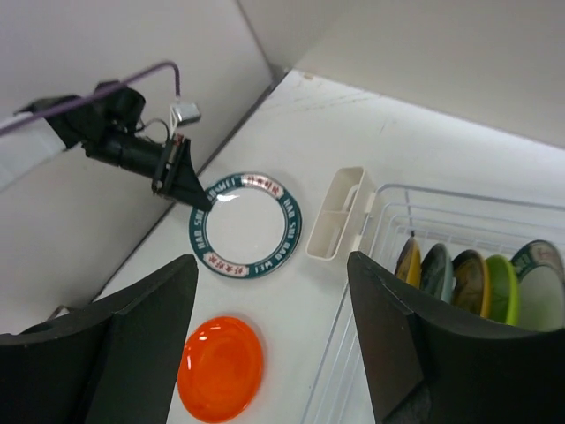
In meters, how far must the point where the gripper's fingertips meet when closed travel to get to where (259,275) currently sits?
0.433

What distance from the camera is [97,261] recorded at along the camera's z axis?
0.768 meters

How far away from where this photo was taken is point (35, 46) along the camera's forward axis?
20.98 inches

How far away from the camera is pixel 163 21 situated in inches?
25.69

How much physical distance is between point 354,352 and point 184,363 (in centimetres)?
27.0

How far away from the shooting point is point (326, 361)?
0.482 m

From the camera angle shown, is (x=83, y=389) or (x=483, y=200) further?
(x=483, y=200)

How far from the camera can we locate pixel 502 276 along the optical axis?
33.0cm

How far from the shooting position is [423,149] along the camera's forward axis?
1.878 feet

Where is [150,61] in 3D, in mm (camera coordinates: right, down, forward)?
(-257, -295, 666)

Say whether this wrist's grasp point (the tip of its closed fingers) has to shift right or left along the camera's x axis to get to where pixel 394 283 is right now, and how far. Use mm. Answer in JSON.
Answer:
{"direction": "right", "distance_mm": 38}

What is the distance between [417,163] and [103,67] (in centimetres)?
56.8

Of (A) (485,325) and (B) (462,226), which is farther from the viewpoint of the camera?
(B) (462,226)

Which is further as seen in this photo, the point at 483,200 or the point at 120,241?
the point at 120,241

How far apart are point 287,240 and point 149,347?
1.593 ft

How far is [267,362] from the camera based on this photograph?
51.3 cm

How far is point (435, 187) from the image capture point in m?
0.534

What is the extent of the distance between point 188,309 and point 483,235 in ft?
1.506

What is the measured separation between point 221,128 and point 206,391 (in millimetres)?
583

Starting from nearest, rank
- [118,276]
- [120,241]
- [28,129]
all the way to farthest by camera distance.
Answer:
1. [28,129]
2. [118,276]
3. [120,241]

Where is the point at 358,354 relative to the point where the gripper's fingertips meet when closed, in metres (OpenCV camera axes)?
(0.105, 0.168, 0.317)

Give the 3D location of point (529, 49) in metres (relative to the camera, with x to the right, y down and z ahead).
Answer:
(0.288, -0.193, 0.405)

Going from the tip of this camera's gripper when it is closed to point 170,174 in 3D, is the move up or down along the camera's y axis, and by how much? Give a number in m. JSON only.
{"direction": "up", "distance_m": 0.079}

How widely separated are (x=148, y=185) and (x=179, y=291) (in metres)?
0.713

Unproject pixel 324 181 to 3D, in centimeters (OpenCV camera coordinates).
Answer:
(7.2, -5.9, 62.3)

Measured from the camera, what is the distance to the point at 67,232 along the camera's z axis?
691 mm

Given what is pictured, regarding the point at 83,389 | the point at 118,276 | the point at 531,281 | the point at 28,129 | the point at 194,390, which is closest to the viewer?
the point at 83,389
